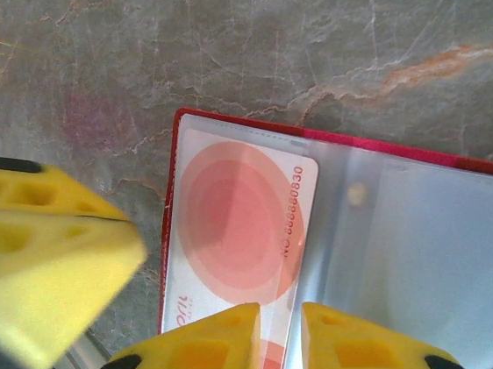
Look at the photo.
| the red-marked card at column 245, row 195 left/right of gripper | Left. |
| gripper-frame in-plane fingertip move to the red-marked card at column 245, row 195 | Left 0.01 meters and up 0.02 meters. |
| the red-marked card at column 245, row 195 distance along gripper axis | 0.03 meters. |
